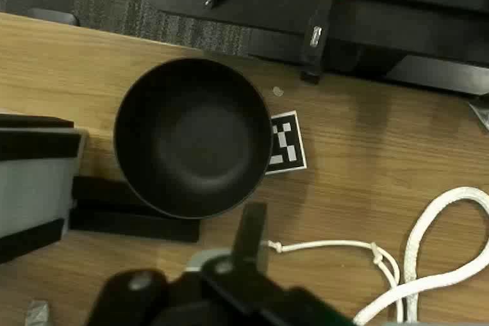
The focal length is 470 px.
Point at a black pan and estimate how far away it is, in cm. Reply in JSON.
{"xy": [195, 137], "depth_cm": 56.6}
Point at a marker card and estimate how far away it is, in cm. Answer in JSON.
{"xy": [286, 143], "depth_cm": 54.9}
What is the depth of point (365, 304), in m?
0.575
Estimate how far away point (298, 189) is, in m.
0.568
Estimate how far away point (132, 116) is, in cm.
52.8
